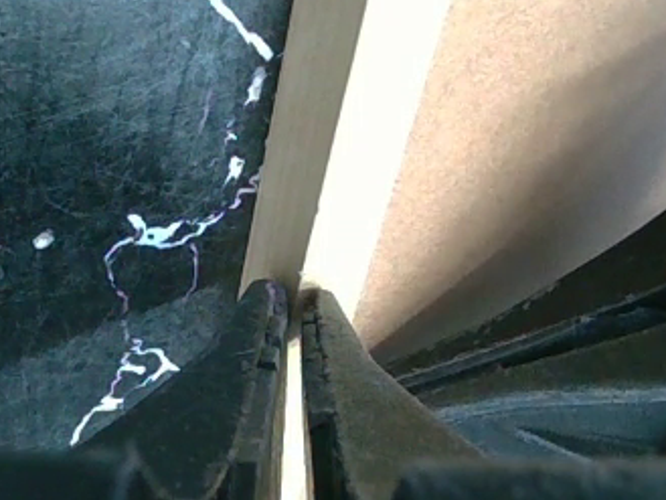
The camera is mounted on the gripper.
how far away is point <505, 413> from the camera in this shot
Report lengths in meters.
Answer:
approx. 0.175 meters
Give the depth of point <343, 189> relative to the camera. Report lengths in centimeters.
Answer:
approx. 13.6 centimeters
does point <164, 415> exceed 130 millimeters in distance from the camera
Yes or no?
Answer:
no
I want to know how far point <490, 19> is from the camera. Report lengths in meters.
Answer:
approx. 0.141 meters
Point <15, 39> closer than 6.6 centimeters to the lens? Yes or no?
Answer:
no
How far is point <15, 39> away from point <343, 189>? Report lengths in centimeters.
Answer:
approx. 5.5 centimeters
